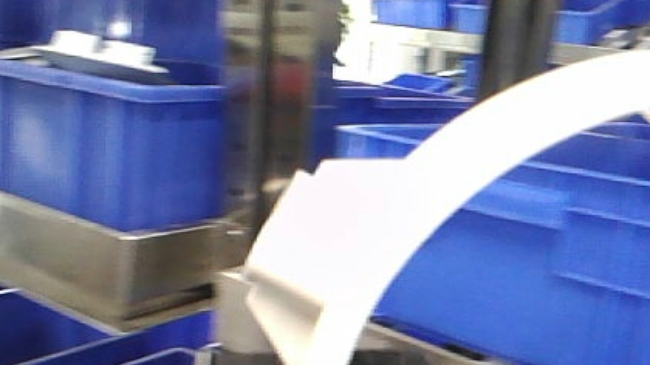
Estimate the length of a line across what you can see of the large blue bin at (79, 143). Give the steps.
Actual span ≈ 14.7 cm
Edges: (77, 213), (83, 74)
Apparent span = √((83 - 77)² + (213 - 74)²) = 139 px
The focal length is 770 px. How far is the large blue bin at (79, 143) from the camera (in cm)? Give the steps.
Distance from the camera = focal length × actual span / apparent span = 770 × 14.7 / 139 = 81.4 cm
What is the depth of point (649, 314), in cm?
54.8
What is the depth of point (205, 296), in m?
0.849
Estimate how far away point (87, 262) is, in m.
0.804
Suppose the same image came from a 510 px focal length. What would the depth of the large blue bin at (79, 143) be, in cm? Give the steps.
Distance from the camera = focal length × actual span / apparent span = 510 × 14.7 / 139 = 53.9 cm
